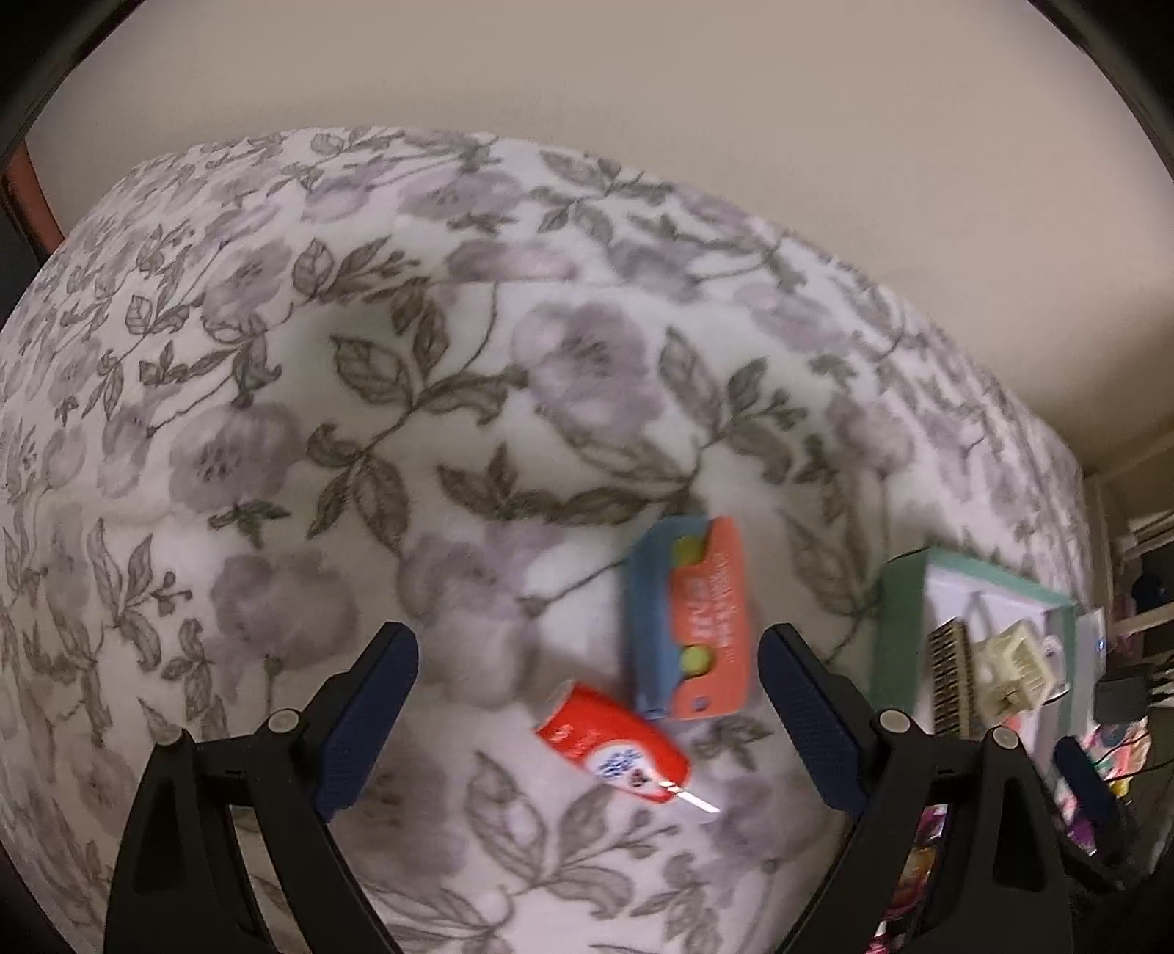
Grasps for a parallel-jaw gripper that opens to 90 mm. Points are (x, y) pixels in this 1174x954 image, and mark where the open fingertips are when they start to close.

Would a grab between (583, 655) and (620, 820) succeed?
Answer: Yes

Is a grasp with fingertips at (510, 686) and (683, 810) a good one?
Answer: Yes

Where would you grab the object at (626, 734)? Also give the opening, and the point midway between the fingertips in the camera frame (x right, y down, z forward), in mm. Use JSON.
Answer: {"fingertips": [[498, 675], [714, 792]], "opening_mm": 89, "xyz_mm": [9, 80, 136]}

